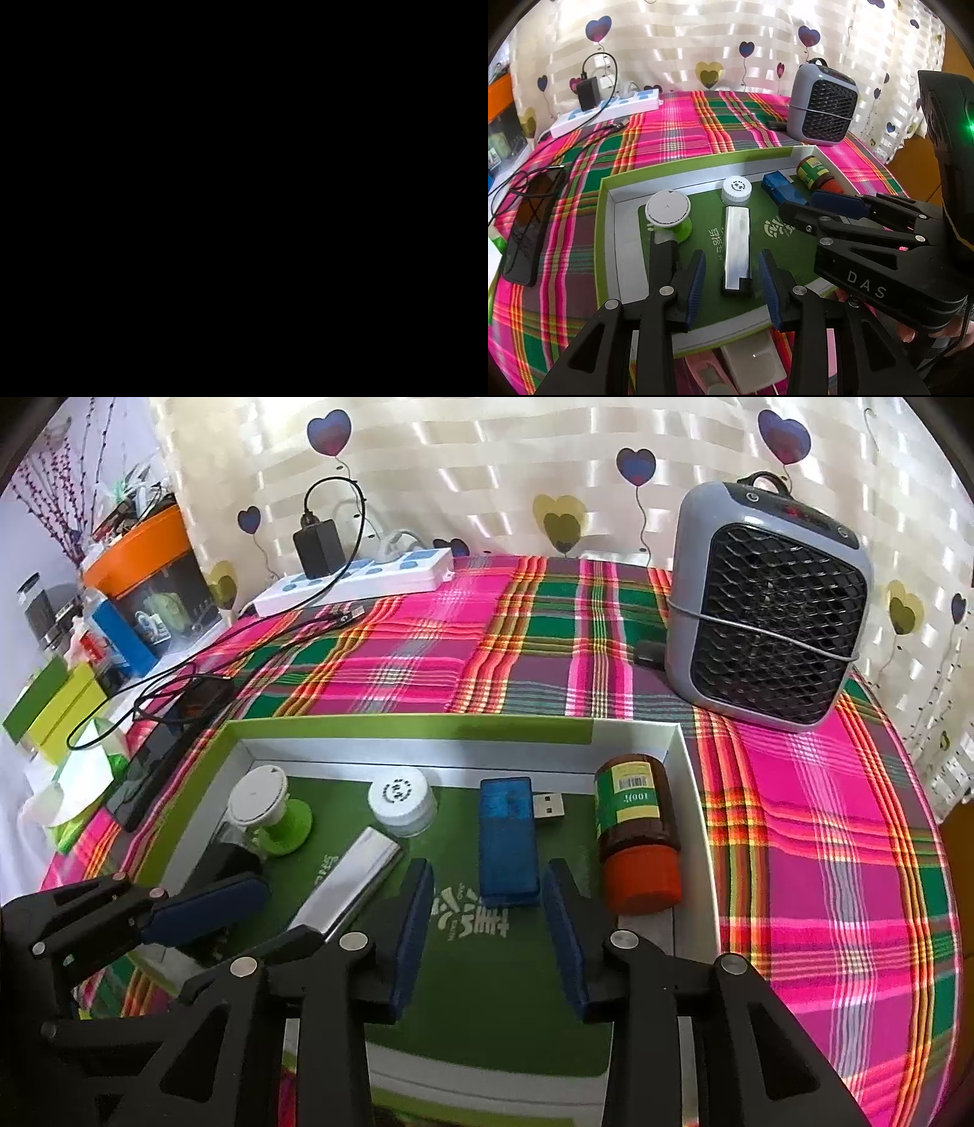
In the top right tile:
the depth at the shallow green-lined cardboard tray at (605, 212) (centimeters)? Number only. 13.2
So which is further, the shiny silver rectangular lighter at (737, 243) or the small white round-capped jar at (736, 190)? small white round-capped jar
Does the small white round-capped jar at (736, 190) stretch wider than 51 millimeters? no
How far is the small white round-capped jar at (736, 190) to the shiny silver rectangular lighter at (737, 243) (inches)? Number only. 1.9
